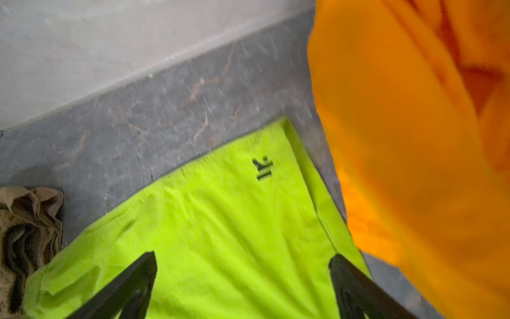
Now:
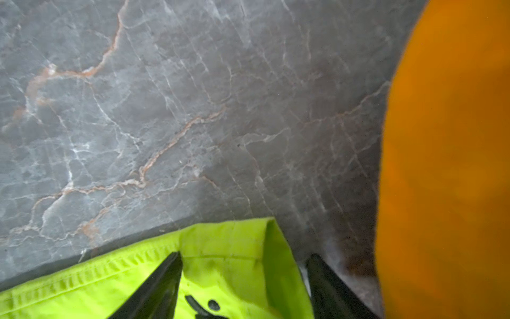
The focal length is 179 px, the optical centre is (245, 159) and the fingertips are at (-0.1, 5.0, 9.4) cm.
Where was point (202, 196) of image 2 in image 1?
[260, 118]
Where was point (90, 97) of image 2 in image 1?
[216, 88]
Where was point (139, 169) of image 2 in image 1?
[234, 112]
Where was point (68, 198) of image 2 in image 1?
[205, 128]
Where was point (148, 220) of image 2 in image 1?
[237, 132]
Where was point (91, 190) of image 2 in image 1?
[214, 123]
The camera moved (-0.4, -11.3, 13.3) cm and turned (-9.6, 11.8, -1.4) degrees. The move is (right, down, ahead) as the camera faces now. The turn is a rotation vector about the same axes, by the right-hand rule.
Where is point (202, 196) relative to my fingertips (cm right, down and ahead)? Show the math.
In image 1: (260, 118)
Lens distortion: small, but non-square pixels can throw off triangulation
Depth ≈ 10.1 cm
Right of the camera ≈ -2.4 cm
Down from the camera ≈ 1.9 cm
Offset = (right, down, depth) - fingertips = (-2.4, 1.9, 10.1) - (-0.1, 5.0, 9.4) = (-2.3, -3.1, 0.7) cm
Between the fingers? no
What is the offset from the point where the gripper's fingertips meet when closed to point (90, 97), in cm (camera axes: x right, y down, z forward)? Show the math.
In image 1: (216, 88)
Lens distortion: small
Corrected for the turn = (216, 88) rotated by (9.6, -11.8, 1.4) degrees = (174, 43)
Disparity in x = 174 - 90 = 84 px
Pixels from centre = 174 - 245 = -71 px
Depth = (focal length * move right - pixels from centre * move ahead) / disparity = (179 * (-0.4) - (-71) * 13.3) / 84 = (-71.6 - (-944.3)) / 84 = 872.7 / 84 = 10.4 cm
Right of the camera ≈ -9.0 cm
Down from the camera ≈ -3.4 cm
Offset = (right, down, depth) - fingertips = (-9.0, -3.4, 10.4) - (-0.1, 5.0, 9.4) = (-8.9, -8.4, 1.0) cm
Between the fingers? no
